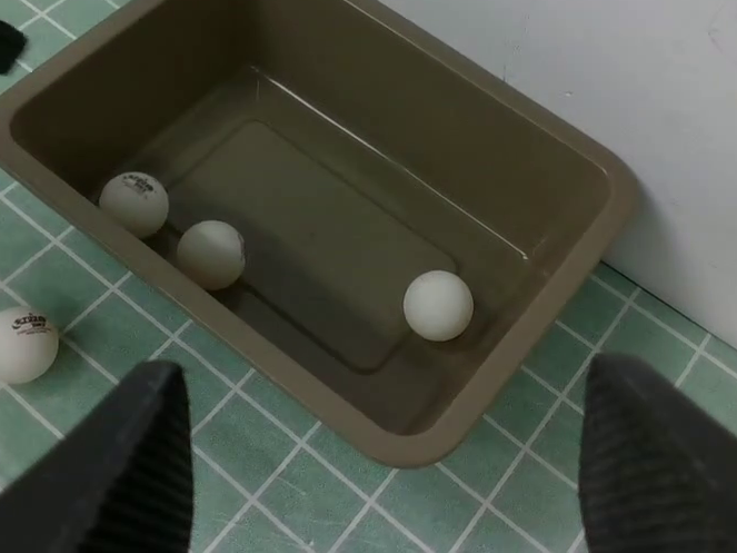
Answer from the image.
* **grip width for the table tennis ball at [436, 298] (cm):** 4
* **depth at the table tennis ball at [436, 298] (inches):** 22
